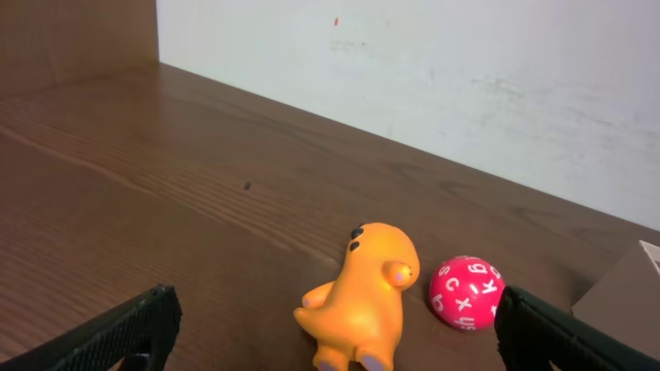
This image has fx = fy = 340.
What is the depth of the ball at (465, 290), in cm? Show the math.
True span ≈ 6.2 cm
Edge pixels: (454, 326), (476, 257)
Span in the image = sqrt((476 - 454)^2 + (326 - 257)^2) = 72 px
Distance from the camera = focal length * true span / span in the image = 340 * 6.2 / 72 = 29.3 cm
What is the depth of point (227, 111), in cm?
56.6
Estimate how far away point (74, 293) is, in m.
0.253
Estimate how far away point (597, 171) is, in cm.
53.8
